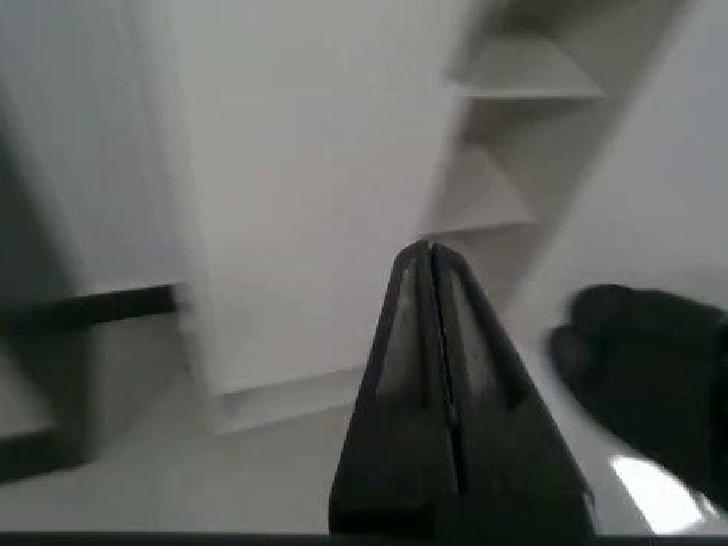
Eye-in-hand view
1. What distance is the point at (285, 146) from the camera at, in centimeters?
About 30.8 centimeters
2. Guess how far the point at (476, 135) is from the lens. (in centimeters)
About 57.0 centimeters
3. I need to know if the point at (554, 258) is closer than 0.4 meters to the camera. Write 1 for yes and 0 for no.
0
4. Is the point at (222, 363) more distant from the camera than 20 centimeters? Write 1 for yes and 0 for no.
1
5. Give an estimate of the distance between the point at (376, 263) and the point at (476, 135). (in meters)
About 0.252 meters
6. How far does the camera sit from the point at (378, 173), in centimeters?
About 34.9 centimeters
